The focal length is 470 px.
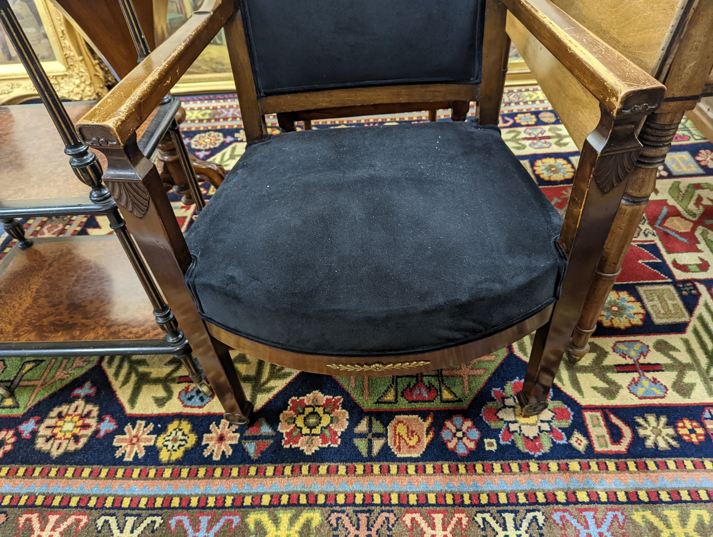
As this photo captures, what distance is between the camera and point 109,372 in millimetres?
1171

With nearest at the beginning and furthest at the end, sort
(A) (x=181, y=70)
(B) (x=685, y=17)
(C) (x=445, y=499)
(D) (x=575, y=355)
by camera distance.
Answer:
(B) (x=685, y=17), (A) (x=181, y=70), (C) (x=445, y=499), (D) (x=575, y=355)

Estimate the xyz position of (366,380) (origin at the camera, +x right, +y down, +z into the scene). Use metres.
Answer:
(0.02, 0.26, 1.10)

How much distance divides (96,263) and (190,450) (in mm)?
565

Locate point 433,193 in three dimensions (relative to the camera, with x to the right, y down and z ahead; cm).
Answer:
(13, -12, 77)

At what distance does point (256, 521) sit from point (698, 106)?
1.31 metres

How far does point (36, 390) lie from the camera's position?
3.77 feet

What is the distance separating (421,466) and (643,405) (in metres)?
0.50

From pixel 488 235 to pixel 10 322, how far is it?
110 centimetres

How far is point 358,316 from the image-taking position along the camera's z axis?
2.11ft

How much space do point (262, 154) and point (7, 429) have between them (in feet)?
2.85

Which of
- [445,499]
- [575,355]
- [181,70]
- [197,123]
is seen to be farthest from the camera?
[197,123]

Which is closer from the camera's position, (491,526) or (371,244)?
(371,244)

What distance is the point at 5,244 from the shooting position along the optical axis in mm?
1510

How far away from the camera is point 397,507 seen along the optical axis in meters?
0.89

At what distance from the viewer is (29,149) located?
1.10m

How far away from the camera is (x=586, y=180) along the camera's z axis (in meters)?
0.62

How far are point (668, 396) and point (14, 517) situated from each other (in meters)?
1.36

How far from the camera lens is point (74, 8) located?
49.1 inches

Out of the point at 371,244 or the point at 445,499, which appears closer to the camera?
the point at 371,244

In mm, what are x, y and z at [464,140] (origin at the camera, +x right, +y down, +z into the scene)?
(208, -245, 899)

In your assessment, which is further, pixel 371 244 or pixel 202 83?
pixel 202 83

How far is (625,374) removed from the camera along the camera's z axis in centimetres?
106
